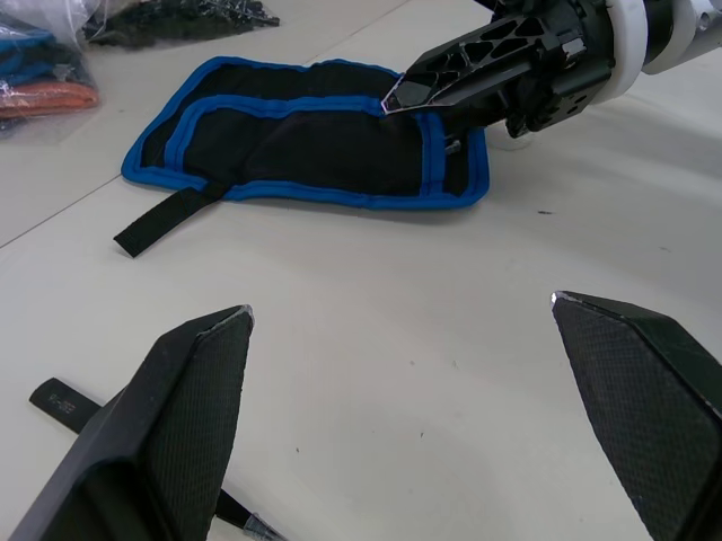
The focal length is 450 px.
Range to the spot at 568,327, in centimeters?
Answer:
9.6 centimeters
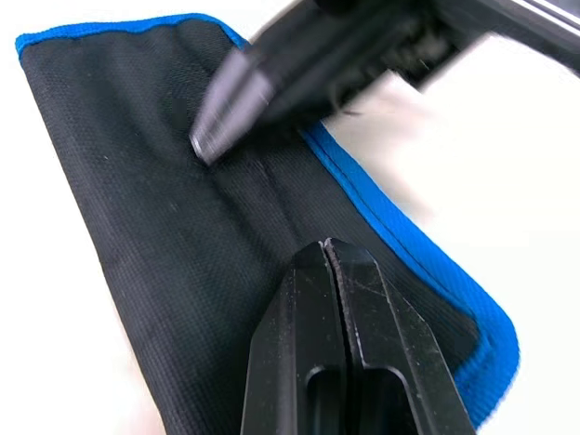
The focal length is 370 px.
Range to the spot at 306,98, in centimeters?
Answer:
10.5 centimeters
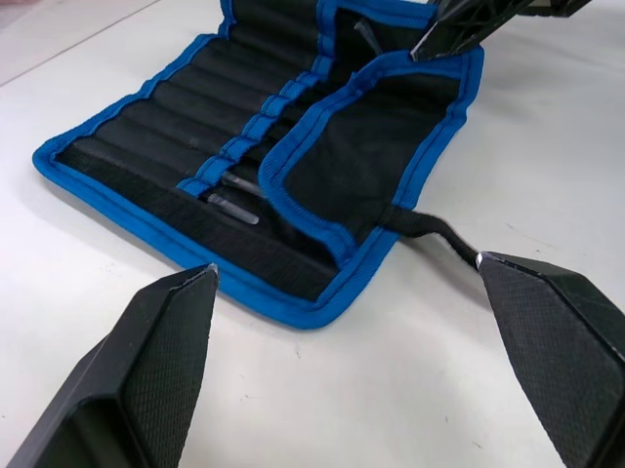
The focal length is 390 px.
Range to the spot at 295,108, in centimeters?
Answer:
21.1 centimeters
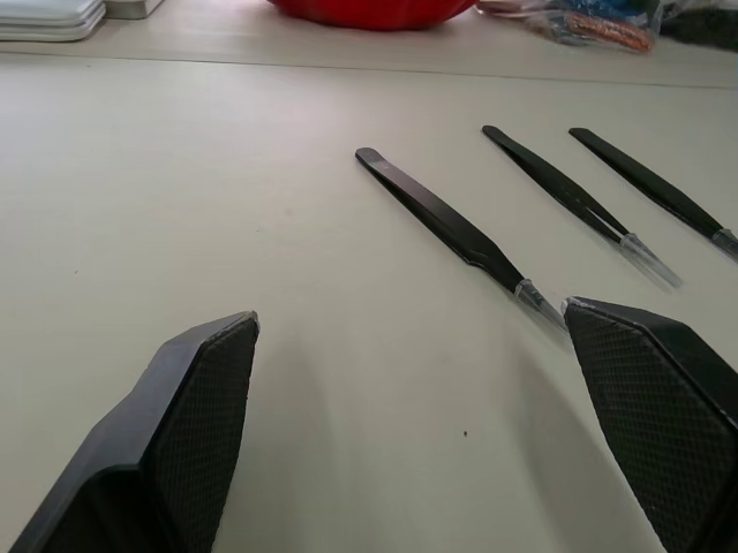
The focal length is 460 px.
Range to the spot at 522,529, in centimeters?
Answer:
9.1 centimeters
